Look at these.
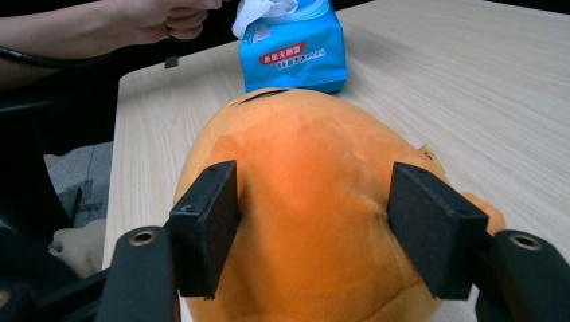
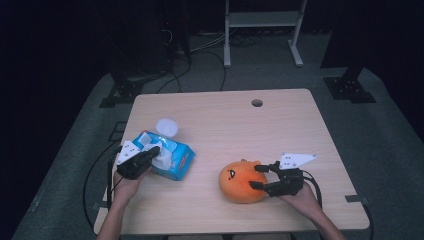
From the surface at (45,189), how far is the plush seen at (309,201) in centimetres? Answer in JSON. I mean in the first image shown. {"answer_cm": 44.0}
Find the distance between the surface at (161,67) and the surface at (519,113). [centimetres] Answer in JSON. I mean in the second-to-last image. {"answer_cm": 46.7}
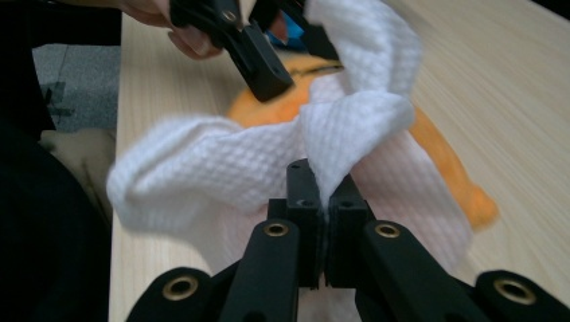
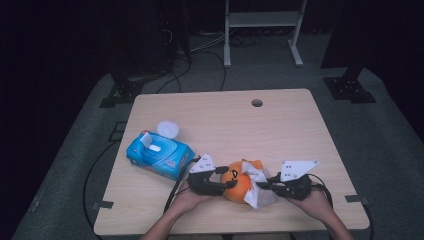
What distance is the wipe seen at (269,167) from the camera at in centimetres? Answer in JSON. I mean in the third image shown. {"answer_cm": 10.5}
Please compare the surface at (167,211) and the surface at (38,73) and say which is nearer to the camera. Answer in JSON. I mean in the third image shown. {"answer": "surface at (167,211)"}
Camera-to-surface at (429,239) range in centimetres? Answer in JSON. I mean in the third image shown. {"answer_cm": 10.0}
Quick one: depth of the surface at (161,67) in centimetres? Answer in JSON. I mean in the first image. {"answer_cm": 46.5}
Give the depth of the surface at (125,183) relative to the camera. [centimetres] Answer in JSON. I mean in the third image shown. {"answer_cm": 9.8}
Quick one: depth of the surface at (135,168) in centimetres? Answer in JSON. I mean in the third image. {"answer_cm": 9.9}
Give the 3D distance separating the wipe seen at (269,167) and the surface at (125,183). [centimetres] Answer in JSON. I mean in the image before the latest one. {"answer_cm": 4.9}
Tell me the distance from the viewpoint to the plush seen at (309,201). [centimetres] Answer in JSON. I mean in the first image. {"answer_cm": 8.9}
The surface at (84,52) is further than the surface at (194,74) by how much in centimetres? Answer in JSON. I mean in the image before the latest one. {"answer_cm": 112.4}
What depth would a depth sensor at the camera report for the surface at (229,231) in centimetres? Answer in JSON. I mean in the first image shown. {"answer_cm": 8.6}
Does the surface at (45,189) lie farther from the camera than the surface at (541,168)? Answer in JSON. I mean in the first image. {"answer": true}
